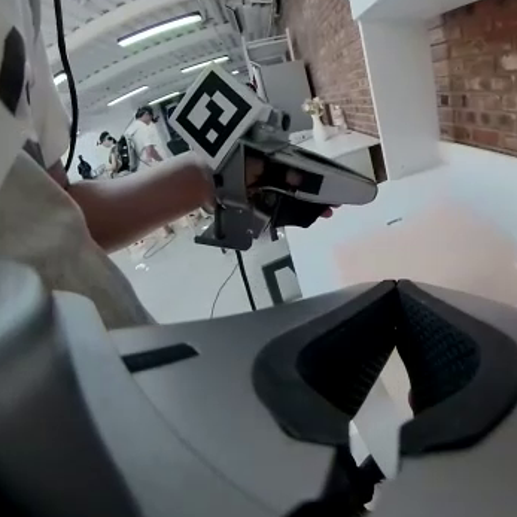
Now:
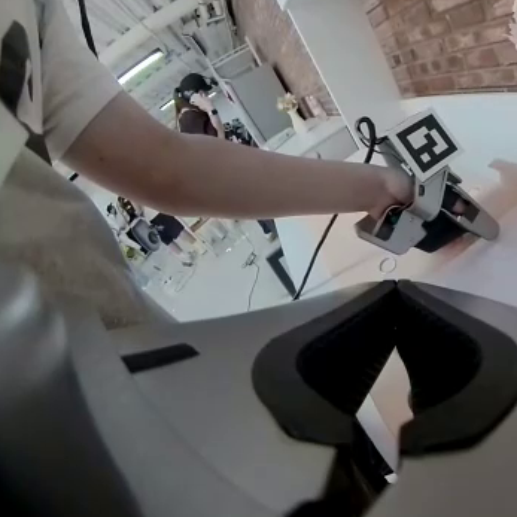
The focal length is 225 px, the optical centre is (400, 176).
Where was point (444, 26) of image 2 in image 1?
[507, 84]
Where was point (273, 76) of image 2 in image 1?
[303, 75]
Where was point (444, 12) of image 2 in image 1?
[511, 72]
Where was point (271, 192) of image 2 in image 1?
moved
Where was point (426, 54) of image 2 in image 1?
[478, 104]
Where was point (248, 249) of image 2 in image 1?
hidden
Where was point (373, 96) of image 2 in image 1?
[415, 128]
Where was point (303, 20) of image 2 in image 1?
[370, 34]
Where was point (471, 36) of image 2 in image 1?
out of view
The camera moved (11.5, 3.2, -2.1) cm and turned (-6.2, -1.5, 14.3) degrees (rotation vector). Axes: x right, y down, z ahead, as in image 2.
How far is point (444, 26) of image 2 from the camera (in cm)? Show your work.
Match in image 1: (507, 84)
Lens distortion: too large to triangulate
Depth ≈ 56.3 cm
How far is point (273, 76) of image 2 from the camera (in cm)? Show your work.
Match in image 1: (303, 75)
Lens distortion: too large to triangulate
Depth ≈ 214.3 cm
